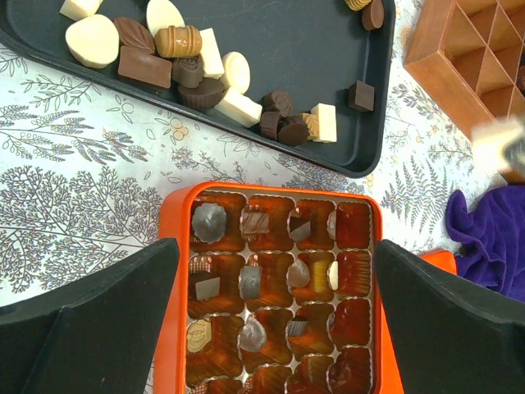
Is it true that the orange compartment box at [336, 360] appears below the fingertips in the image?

Yes.

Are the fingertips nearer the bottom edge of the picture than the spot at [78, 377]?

No.

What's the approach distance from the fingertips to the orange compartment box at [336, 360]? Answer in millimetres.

7 mm ahead.

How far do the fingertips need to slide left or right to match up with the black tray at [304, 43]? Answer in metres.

About 0.025 m right, I think.

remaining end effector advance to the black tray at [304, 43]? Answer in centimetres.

Looks like 27.0 cm.

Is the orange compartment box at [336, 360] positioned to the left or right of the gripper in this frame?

Right.

